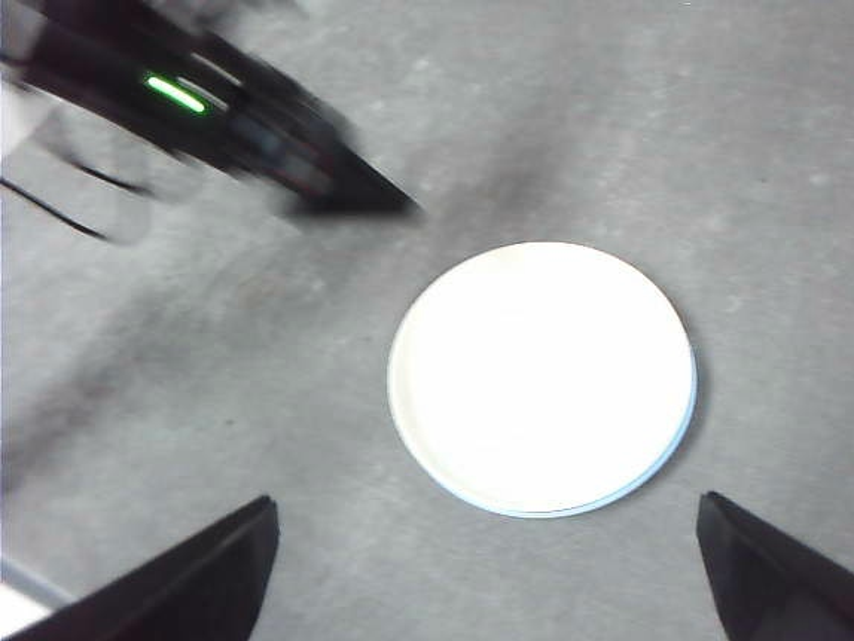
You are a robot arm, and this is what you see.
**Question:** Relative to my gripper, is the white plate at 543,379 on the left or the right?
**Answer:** Right

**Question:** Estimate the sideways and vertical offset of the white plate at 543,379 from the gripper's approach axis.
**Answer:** Right 4.0 centimeters, then down 11.7 centimeters

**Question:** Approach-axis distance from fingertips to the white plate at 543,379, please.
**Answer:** ~33.4 centimeters

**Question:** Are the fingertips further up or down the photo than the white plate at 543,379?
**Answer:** Down

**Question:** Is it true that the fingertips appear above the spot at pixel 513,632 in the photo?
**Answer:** Yes

